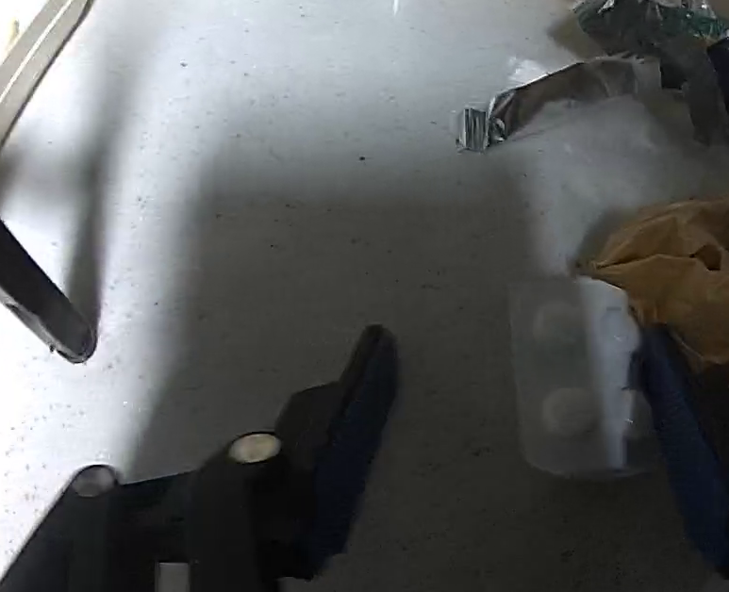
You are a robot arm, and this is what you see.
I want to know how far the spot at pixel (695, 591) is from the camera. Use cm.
Around 10.7 cm.
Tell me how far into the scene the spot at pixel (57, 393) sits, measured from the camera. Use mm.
Its depth is about 131 mm.
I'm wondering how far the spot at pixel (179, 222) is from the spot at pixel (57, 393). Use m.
I'd say 0.057 m.
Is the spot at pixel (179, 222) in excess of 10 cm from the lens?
Yes
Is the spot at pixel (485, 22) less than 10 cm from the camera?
No
